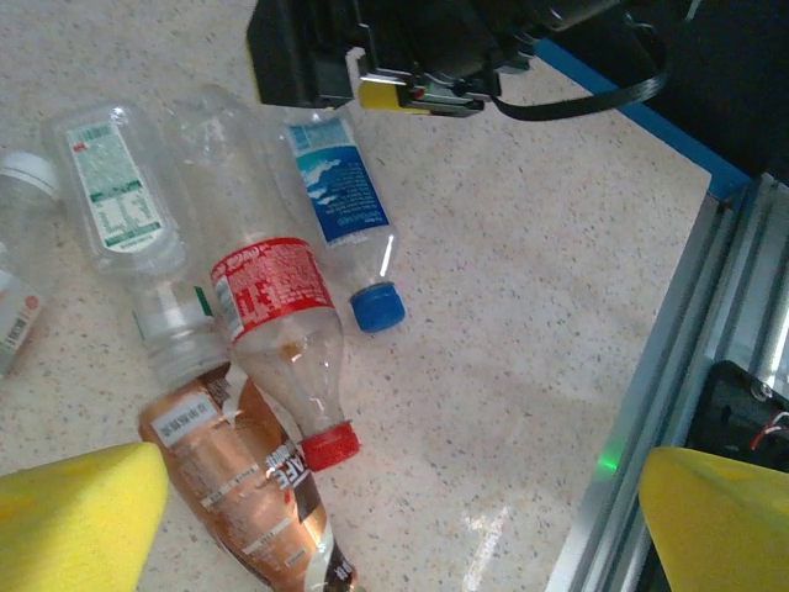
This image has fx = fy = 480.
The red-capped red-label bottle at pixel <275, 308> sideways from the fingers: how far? left: 67 mm
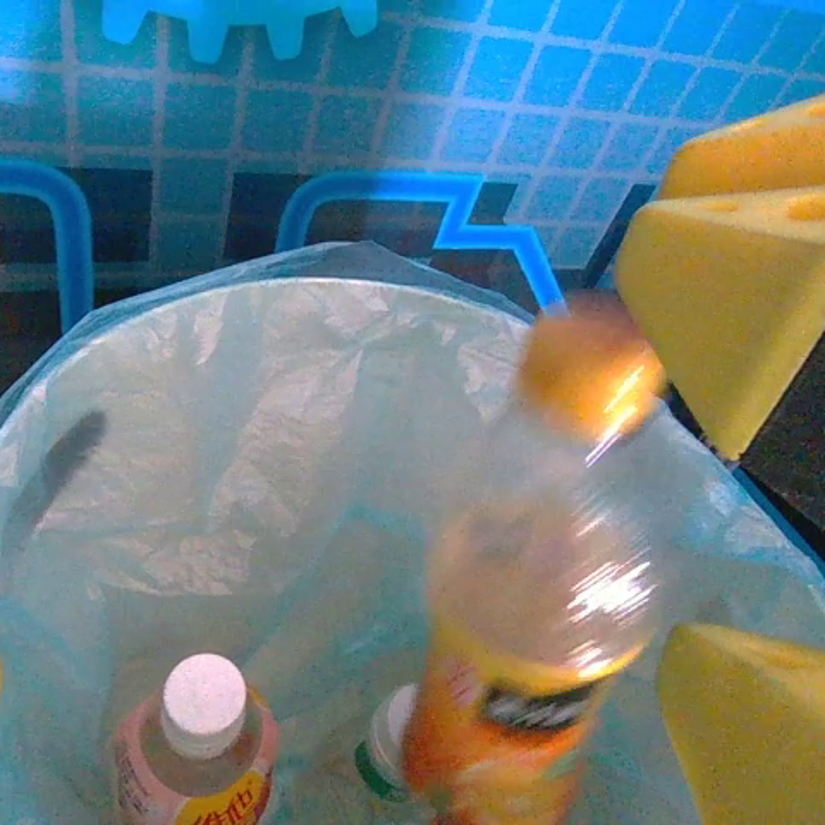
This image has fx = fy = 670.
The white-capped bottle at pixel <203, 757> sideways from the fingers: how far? left: 40 mm
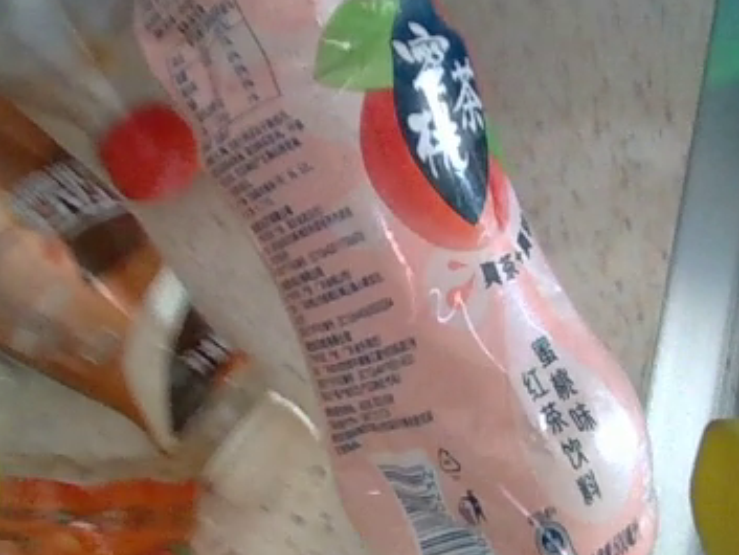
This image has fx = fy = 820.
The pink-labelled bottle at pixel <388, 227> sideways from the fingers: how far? right: 9 mm
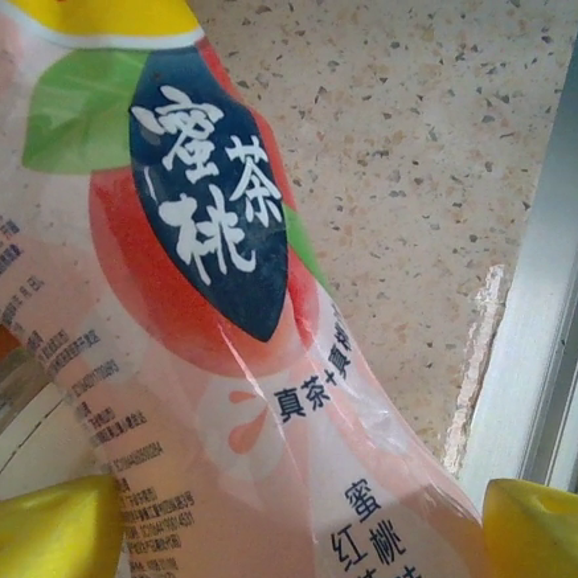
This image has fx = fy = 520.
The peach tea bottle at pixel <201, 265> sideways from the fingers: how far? left: 14 mm
